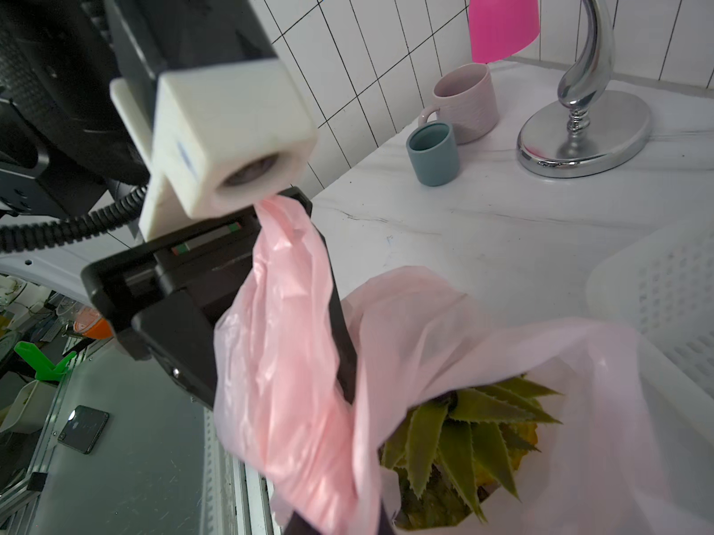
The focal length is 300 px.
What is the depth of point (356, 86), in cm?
63.6
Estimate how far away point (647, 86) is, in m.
0.44
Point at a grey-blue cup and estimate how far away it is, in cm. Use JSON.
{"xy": [439, 171], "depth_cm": 49.4}
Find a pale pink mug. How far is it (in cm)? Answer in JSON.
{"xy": [463, 93], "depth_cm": 48.4}
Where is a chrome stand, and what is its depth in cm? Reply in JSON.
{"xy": [579, 138], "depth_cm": 40.9}
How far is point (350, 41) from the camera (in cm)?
58.5
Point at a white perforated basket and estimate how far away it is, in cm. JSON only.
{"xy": [689, 285], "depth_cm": 24.3}
